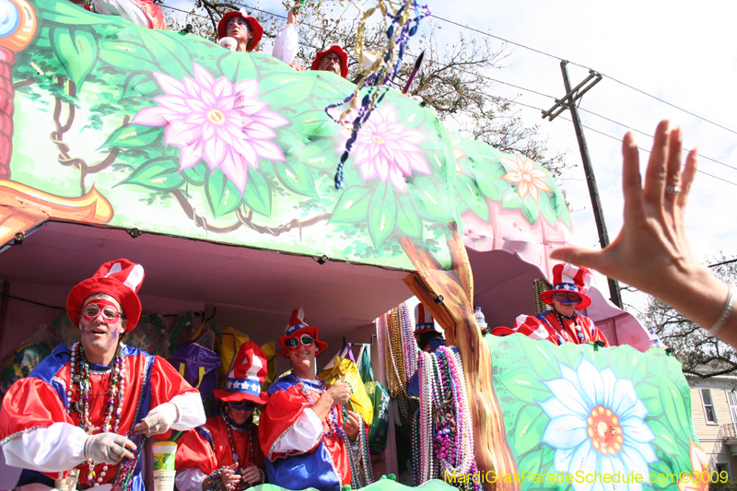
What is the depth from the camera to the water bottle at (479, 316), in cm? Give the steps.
Edges: (475, 307), (485, 329)
True size across the view ≈ 18.7 cm
Size in pixels = √((485 − 475)² + (329 − 307)²) = 24 px
Focal length ≈ 570 px
Depth = focal length × true size ÷ size in pixels = 570 × 18.7 ÷ 24 = 444.1 cm
